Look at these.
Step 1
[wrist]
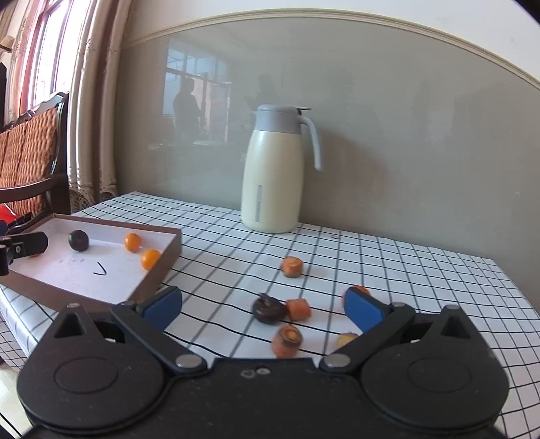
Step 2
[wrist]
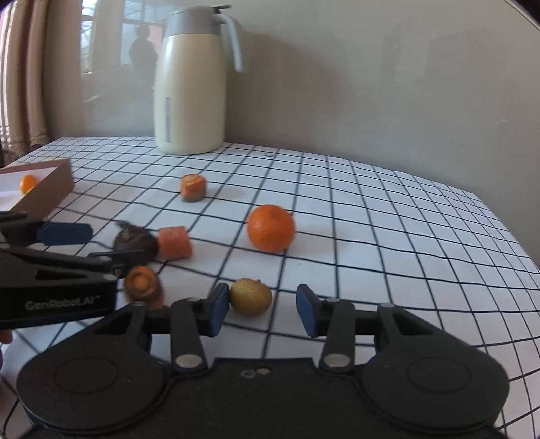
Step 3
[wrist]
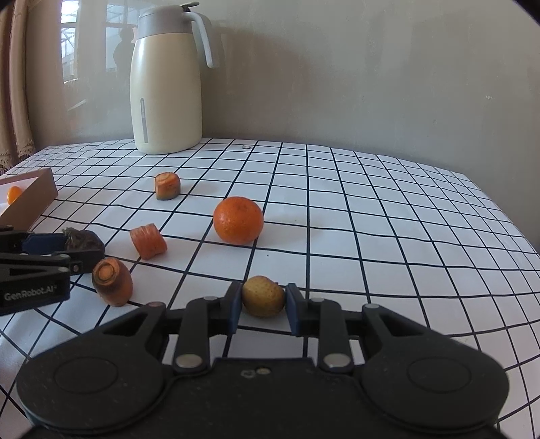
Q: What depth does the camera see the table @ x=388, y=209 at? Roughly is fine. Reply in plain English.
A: The distance from the camera to the table @ x=388, y=209 is 284 millimeters.
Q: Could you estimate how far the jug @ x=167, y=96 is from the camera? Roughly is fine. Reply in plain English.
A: From the viewpoint of this photo, the jug @ x=167, y=96 is 349 millimeters away.
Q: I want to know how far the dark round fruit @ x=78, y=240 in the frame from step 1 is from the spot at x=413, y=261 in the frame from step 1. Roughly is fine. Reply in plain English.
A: The 3D distance between the dark round fruit @ x=78, y=240 in the frame from step 1 and the spot at x=413, y=261 in the frame from step 1 comes to 678 millimeters.
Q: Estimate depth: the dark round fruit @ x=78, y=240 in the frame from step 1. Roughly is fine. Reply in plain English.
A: The dark round fruit @ x=78, y=240 in the frame from step 1 lies at roughly 373 millimeters from the camera.
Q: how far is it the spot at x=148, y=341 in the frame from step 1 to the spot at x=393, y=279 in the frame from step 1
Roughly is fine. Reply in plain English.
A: The Euclidean distance from the spot at x=148, y=341 in the frame from step 1 to the spot at x=393, y=279 in the frame from step 1 measures 439 millimeters.
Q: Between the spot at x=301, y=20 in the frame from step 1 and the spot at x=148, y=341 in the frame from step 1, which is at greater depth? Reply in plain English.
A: Of the spot at x=301, y=20 in the frame from step 1 and the spot at x=148, y=341 in the frame from step 1, the one farther from the camera is the spot at x=301, y=20 in the frame from step 1.
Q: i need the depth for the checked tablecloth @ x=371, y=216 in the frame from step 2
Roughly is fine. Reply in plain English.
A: From where the picture was taken, the checked tablecloth @ x=371, y=216 in the frame from step 2 is about 296 millimeters away.
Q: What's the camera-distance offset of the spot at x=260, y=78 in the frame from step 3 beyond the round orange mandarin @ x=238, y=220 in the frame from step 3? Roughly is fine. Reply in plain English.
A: Subtracting the depth of the round orange mandarin @ x=238, y=220 in the frame from step 3 from that of the spot at x=260, y=78 in the frame from step 3 gives 224 millimeters.
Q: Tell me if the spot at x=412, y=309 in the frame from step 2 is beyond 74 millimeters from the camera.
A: yep
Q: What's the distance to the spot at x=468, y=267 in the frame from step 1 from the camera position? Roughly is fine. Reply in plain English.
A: The spot at x=468, y=267 in the frame from step 1 is at a depth of 452 millimeters.
